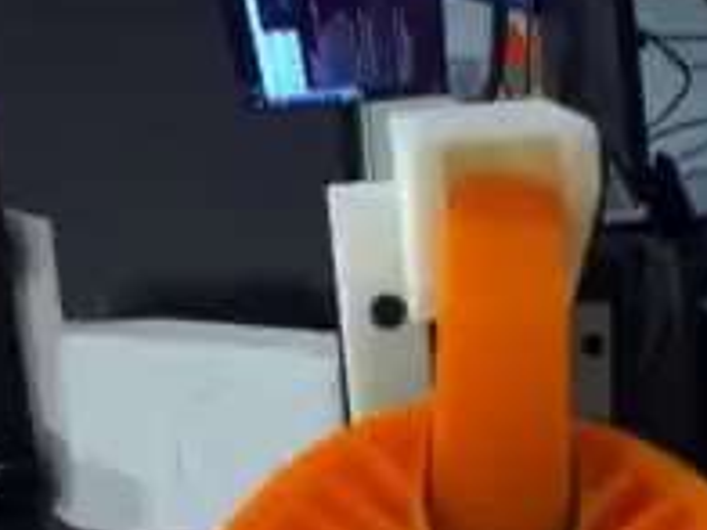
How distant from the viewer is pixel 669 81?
1.975m

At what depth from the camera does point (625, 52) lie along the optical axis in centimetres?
84.4

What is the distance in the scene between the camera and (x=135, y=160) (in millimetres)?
1950

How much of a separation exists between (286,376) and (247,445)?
2.1cm

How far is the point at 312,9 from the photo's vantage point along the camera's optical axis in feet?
5.539

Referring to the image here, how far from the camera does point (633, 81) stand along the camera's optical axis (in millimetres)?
844

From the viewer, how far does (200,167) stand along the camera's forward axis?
1937 mm

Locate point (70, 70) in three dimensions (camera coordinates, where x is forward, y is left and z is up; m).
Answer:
(2.028, 0.411, 0.283)

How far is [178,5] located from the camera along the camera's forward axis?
6.788 feet

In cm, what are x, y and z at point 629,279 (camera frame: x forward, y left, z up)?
(40.6, -8.6, -0.4)

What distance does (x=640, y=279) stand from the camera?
1.335ft

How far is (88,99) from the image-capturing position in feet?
6.576

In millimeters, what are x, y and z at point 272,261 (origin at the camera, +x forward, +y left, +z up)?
(1861, 109, 3)
